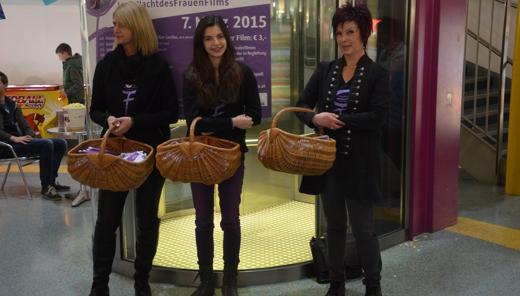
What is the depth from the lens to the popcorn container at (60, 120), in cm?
522.7
